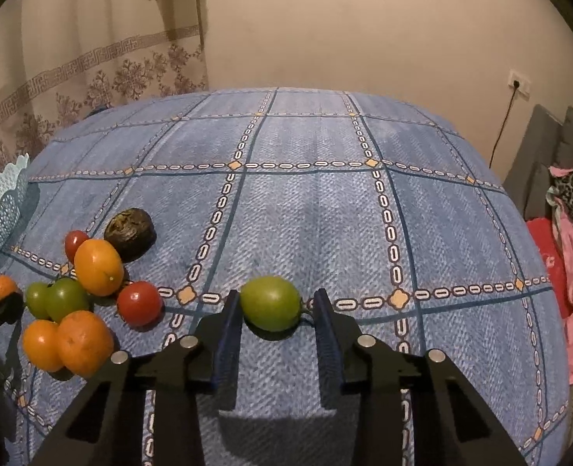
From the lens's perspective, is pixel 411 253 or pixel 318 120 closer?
pixel 411 253

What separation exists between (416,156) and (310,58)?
2.851ft

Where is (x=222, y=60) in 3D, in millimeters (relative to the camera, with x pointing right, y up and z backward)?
(-280, 773, -838)

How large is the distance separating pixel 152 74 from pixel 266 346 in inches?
36.30

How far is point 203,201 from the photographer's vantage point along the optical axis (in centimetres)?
18.5

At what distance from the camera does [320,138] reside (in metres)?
0.24

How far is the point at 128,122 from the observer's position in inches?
12.05

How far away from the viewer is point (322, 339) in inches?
3.72

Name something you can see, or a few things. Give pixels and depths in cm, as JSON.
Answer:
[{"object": "green fruit", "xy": [270, 303], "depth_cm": 10.6}]

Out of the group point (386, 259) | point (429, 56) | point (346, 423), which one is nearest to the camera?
point (346, 423)

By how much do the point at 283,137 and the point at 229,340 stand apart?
0.721ft

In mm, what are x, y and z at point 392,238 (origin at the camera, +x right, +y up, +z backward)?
(73, -3, -154)

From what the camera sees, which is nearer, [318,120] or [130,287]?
[130,287]

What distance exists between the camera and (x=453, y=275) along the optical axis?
131 millimetres

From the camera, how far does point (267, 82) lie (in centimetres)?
90.6

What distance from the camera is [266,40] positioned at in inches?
29.91

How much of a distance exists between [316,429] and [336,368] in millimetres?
52

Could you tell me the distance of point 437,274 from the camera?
132mm
